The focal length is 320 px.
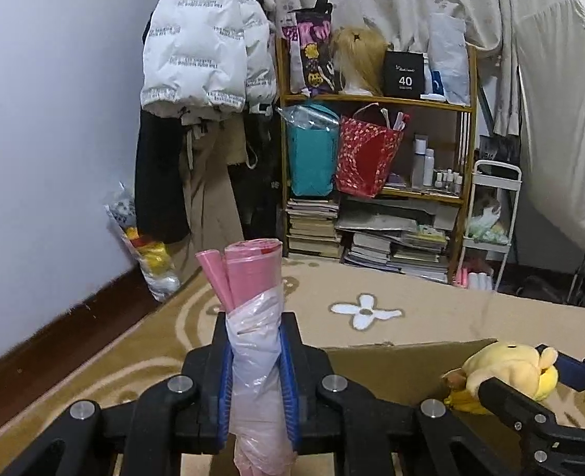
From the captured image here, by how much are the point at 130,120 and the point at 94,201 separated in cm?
35.9

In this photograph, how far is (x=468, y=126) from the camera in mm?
961

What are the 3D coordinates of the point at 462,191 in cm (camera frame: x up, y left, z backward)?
(16.5, -61.8, -103.5)

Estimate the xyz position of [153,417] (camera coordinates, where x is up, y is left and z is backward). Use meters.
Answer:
(-0.040, 0.030, -0.059)

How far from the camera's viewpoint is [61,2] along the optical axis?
66.6 centimetres

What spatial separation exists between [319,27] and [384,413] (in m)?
1.146

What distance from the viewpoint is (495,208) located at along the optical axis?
3.397 feet

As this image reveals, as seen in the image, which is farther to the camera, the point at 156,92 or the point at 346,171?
the point at 346,171

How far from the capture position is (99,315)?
3.563 ft

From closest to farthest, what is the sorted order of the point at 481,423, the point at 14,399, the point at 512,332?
1. the point at 481,423
2. the point at 512,332
3. the point at 14,399

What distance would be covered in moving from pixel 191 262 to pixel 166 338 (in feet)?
2.619

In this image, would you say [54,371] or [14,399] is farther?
[54,371]

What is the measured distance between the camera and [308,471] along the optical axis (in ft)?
0.791

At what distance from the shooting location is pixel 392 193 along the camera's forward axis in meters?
1.106

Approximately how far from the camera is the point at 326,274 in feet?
1.946

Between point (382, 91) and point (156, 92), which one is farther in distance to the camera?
point (382, 91)

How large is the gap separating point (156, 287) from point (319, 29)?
1.144m

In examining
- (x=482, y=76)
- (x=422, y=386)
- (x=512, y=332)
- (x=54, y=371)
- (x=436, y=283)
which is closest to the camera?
(x=422, y=386)

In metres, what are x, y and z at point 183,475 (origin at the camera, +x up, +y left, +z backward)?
(-0.225, 0.095, -0.229)

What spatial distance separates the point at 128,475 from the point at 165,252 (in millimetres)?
1175

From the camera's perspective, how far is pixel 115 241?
3.768 ft

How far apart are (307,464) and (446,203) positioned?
1077 mm

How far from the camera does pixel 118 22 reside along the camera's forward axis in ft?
3.033
